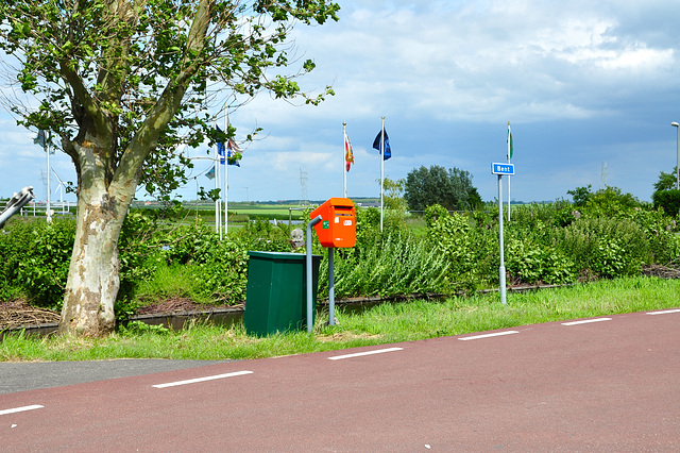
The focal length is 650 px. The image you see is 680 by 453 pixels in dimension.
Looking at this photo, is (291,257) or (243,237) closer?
(291,257)

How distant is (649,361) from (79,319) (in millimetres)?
7919

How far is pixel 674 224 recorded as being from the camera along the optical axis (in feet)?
82.4

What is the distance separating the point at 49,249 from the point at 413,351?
27.1ft

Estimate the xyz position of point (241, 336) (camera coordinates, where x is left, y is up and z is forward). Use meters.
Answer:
(1.34, -1.50, 8.88)

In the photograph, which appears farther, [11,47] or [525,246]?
[525,246]

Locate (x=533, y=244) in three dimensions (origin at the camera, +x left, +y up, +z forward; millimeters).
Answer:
(-5534, -500, 18578)

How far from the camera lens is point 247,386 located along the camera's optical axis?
6.06m

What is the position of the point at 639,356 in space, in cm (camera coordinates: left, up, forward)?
(-335, -146, 728)

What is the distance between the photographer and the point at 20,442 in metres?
4.52

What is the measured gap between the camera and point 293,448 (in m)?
4.36

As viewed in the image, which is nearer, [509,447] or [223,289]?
[509,447]

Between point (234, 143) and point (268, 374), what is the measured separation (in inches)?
217

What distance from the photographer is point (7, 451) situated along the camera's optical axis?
4.37m

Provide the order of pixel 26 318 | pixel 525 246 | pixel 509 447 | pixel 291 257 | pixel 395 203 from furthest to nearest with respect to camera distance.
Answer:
pixel 395 203, pixel 525 246, pixel 26 318, pixel 291 257, pixel 509 447

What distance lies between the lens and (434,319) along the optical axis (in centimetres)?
1036

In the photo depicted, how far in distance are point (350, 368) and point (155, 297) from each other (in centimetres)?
917

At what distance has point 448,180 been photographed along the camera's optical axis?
253 feet

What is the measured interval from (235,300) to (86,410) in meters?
10.1

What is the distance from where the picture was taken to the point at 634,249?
1902cm

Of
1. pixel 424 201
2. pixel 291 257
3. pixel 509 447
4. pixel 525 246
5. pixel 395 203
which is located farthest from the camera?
pixel 424 201

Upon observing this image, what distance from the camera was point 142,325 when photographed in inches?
433

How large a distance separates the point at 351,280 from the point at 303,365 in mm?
9237
